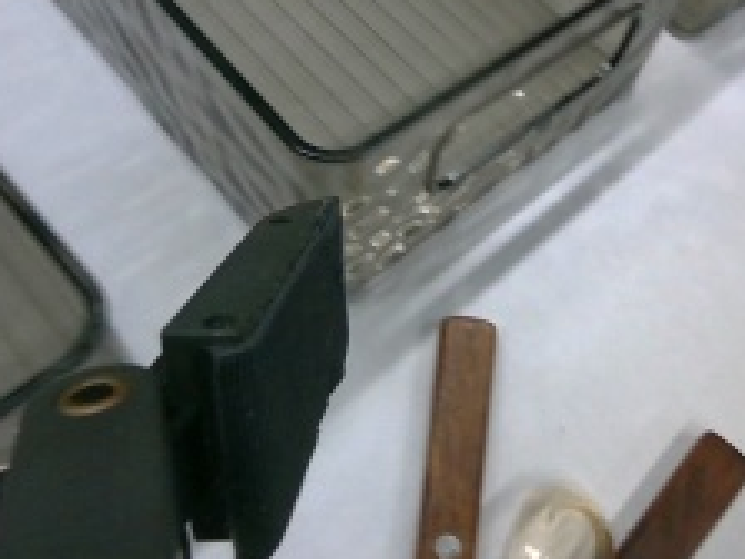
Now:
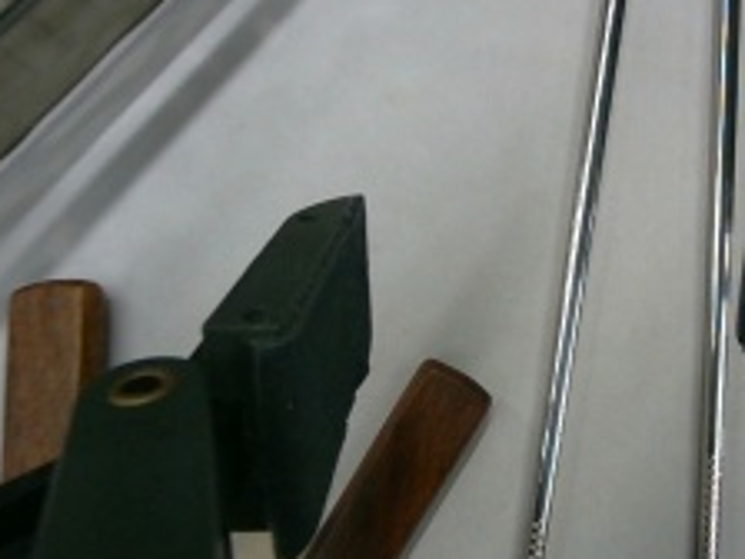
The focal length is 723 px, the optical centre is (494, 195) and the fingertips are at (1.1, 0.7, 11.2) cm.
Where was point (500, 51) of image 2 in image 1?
out of view
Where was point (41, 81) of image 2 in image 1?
[459, 192]
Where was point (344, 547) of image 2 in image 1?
[653, 546]
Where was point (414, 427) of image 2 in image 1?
[700, 474]
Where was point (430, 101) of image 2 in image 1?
[707, 259]
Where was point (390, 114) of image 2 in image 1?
[681, 262]
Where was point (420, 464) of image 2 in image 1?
[706, 499]
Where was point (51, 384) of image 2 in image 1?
[470, 382]
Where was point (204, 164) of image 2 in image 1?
[557, 267]
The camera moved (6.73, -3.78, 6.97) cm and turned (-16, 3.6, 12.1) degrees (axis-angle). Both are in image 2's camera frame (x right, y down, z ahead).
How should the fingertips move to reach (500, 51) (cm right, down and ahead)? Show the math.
In image 1: out of view, so can't triangulate
Estimated depth ≈ 17.9 cm
Right of the camera = (x - centre x) * depth / focal length = (500 - 494) * 17.9 / 723 = 0.1 cm
Down from the camera = (y - centre y) * depth / focal length = (51 - 195) * 17.9 / 723 = -3.6 cm
From the fingertips = (right, down, depth) - fingertips = (0.1, -3.6, 17.9) - (1.1, 0.7, 11.2) = (-1.0, -4.3, 6.7) cm
Between the fingers? no
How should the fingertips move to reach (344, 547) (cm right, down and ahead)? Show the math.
In image 1: (653, 546)
Lens distortion: small
With the camera's turn undone = (653, 546) rotated by (16, -3.6, -12.1) degrees = (638, 288)
Parallax in x = 638 - 344 = 294 px
Pixels from centre = 638 - 494 = 144 px
Depth = (focal length * move right - pixels from centre * move ahead) / parallax = (723 * 6.73 - 144 * 6.97) / 294 = (4865.79 - 1003.68) / 294 = 3862.11 / 294 = 13.1 cm
Right of the camera = (x - centre x) * depth / focal length = (344 - 494) * 13.1 / 723 = -2.7 cm
Down from the camera = (y - centre y) * depth / focal length = (547 - 195) * 13.1 / 723 = 6.4 cm
From the fingertips = (right, down, depth) - fingertips = (-2.7, 6.4, 13.1) - (1.1, 0.7, 11.2) = (-3.8, 5.7, 1.9) cm
Between the fingers? no
